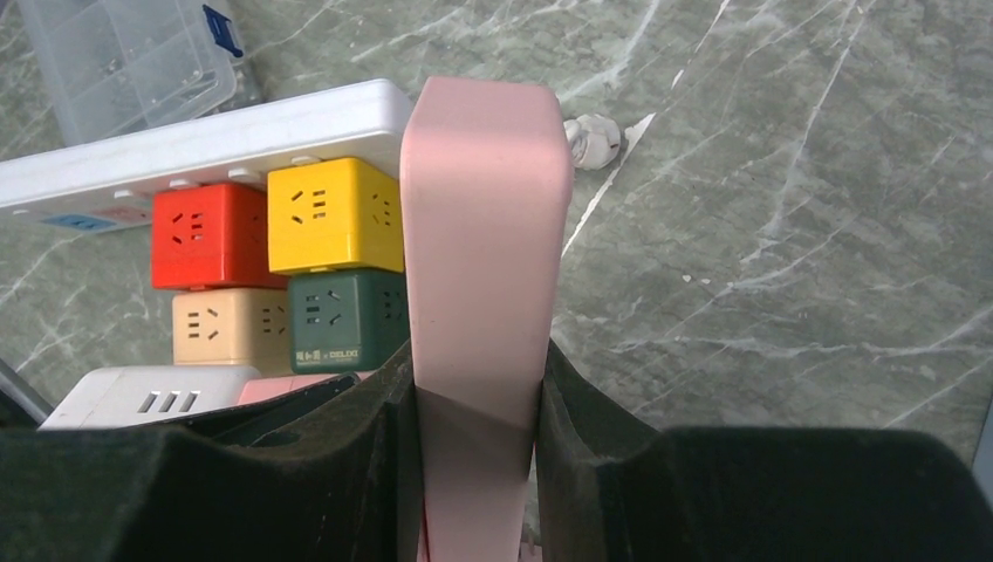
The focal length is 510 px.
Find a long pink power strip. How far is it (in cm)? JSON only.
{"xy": [484, 151], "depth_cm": 7.6}
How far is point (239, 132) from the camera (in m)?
0.28
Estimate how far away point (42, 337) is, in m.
0.42
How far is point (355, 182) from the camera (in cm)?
27.9
